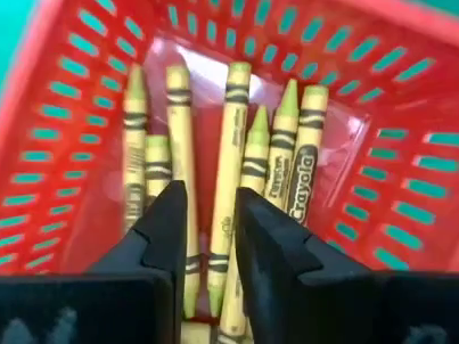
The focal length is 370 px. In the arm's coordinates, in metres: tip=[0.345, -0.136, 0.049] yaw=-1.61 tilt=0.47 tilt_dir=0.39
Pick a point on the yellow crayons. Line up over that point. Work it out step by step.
Yellow crayons: pixel (237, 150)
Spot straight below the gripper: (220, 194)
Offset right in the picture ≈ 0.006 m
Offset up in the picture ≈ 0.016 m
Picture right, in the arm's axes = (cos(yaw), sin(yaw)) = (cos(-1.61), sin(-1.61)) = (-0.039, -0.999)
Picture up, in the arm's axes = (-sin(yaw), cos(yaw)) = (0.999, -0.039)
Move = offset right × picture right + offset up × picture up = 0.006 × (-0.039, -0.999) + 0.016 × (0.999, -0.039) = (0.016, -0.007) m
Target = tip + move = (0.345, -0.136) + (0.016, -0.007) = (0.361, -0.143) m
Length of the move = √(0.016² + (-0.007)²) = 0.017 m
Already lined up (within 0.02 m)? 0.017 < 0.02, so yes
